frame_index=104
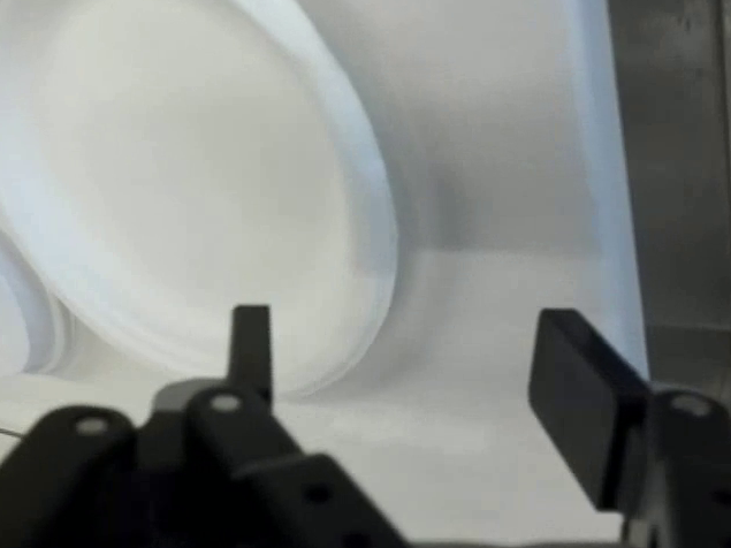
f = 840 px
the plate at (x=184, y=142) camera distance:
23.1 centimeters
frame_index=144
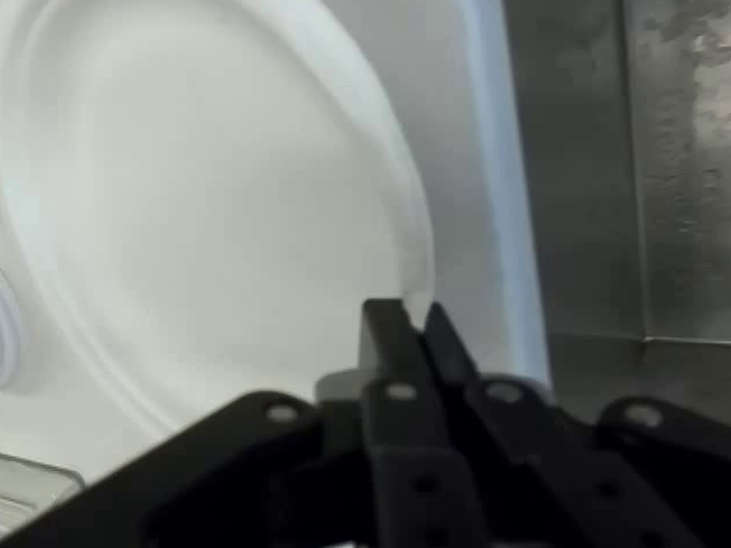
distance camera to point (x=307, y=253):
23.1 centimeters
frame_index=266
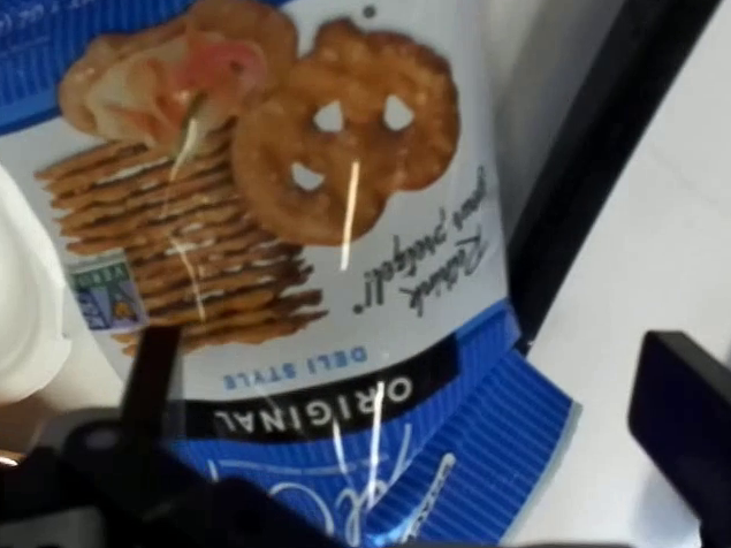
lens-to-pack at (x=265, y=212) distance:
16.1 centimeters
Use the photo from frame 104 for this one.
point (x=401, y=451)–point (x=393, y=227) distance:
9.0 centimeters
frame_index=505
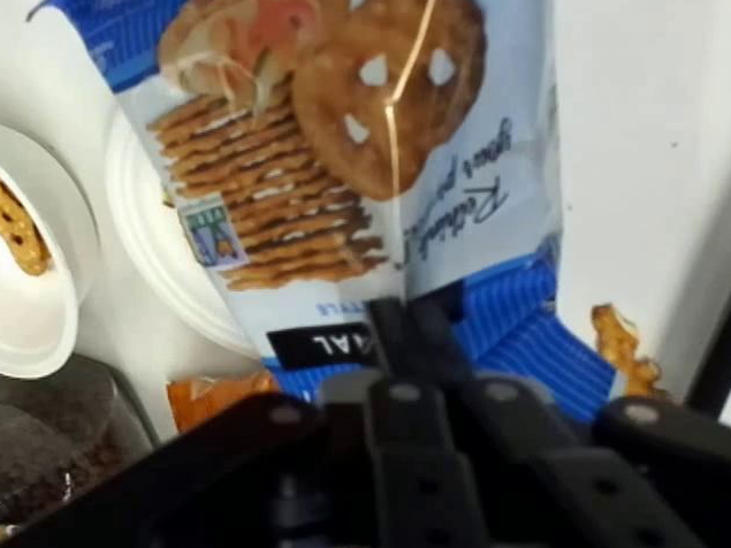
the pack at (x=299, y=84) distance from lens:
15.0 centimeters
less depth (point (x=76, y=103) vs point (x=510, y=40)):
Point (x=510, y=40)
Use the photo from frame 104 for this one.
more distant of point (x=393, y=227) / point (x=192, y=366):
Point (x=192, y=366)
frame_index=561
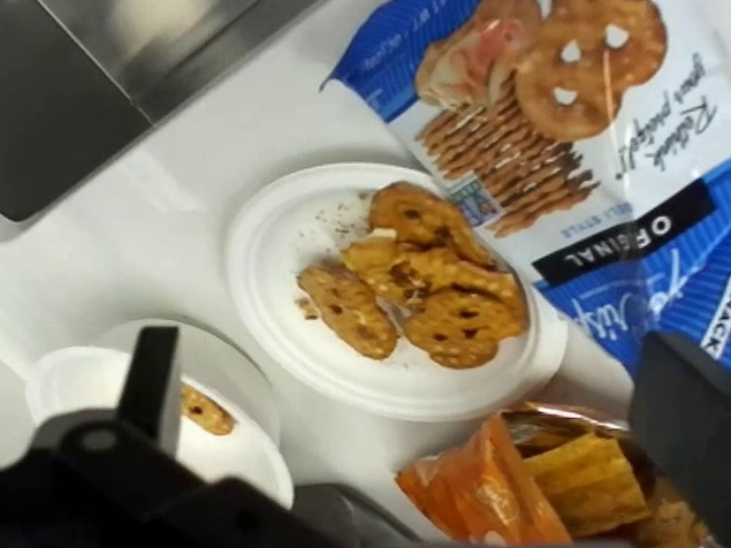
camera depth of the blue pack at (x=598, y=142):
24.0 centimeters
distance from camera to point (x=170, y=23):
53.2 centimeters
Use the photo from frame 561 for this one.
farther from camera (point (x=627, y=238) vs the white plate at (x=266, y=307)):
The white plate at (x=266, y=307)
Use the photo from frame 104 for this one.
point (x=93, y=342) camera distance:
31.5 centimeters
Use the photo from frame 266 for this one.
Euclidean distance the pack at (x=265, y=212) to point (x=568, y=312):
10.9 centimeters
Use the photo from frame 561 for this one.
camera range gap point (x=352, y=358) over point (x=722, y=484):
28.1 centimeters
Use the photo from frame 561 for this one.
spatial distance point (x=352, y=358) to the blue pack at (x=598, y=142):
20.9 centimeters
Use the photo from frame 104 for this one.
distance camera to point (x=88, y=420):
11.2 centimeters
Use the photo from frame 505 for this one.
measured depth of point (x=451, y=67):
14.8 centimeters
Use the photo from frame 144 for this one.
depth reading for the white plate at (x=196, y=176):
23.4 centimeters
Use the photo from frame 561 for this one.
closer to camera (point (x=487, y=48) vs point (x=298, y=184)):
Point (x=487, y=48)
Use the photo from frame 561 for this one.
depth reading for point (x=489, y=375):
39.3 centimeters
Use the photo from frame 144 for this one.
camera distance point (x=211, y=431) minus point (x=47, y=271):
-15.8 centimeters
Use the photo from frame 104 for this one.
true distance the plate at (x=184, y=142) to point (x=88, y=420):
13.3 centimeters
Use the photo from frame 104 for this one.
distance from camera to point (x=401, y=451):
27.0 centimeters
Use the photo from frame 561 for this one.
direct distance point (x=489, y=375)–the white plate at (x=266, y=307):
10.9 centimeters
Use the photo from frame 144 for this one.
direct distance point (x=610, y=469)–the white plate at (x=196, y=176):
15.8 centimeters
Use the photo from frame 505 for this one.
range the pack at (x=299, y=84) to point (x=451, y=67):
2.6 centimeters
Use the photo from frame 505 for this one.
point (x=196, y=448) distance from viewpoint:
10.9 centimeters
